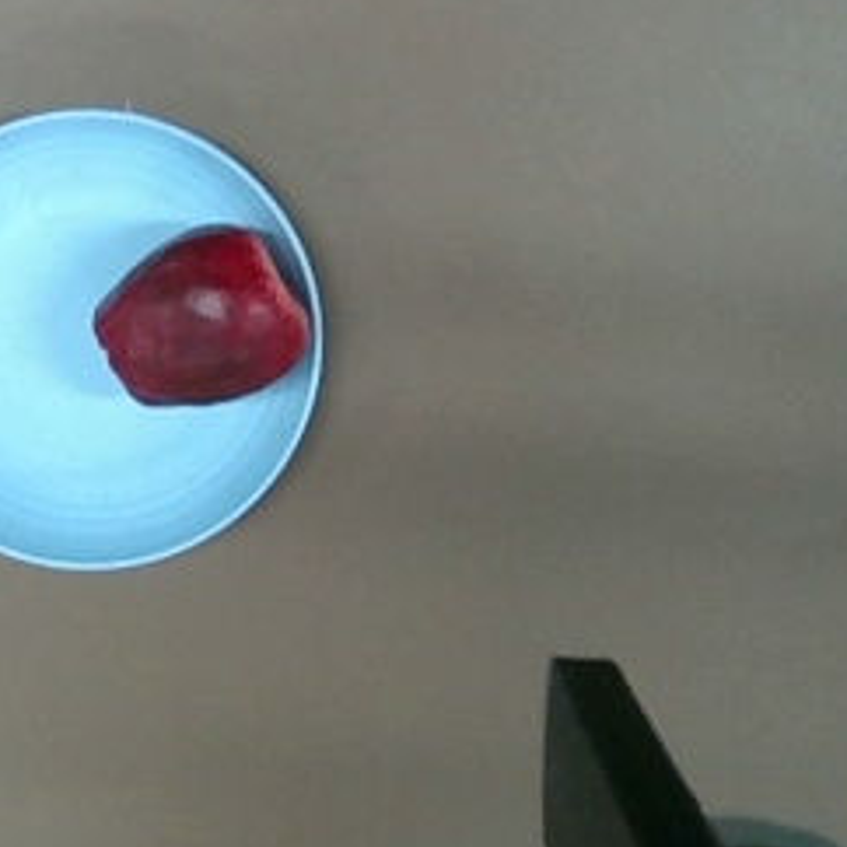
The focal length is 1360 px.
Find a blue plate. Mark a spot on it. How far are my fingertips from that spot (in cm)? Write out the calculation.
Where the fingertips would meet: pixel (146, 737), depth ≈ 16.4 cm
Blue plate: pixel (5, 421), depth ≈ 59.8 cm
Forward = object depth - fingertip depth = 59.8 - 16.4 = 43.4 cm
Right of the fingertips ≈ -8.9 cm
Down from the fingertips ≈ 2.4 cm
Distance = √(forward² + right² + down²) = √(43.4² + (-8.9)² + 2.4²) = 44.4 cm
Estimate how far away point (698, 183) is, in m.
0.610
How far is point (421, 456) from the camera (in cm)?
61.5
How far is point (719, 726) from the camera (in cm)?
63.0
